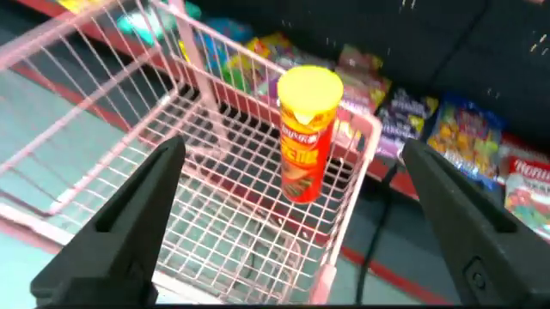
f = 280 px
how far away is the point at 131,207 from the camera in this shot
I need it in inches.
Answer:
3.5 inches
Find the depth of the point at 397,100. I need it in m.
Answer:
0.725 meters
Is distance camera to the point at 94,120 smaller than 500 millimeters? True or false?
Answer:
False
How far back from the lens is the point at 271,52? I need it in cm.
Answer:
76.3 centimeters
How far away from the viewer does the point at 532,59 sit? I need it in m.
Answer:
0.606 meters
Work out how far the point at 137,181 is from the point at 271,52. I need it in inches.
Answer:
28.6 inches
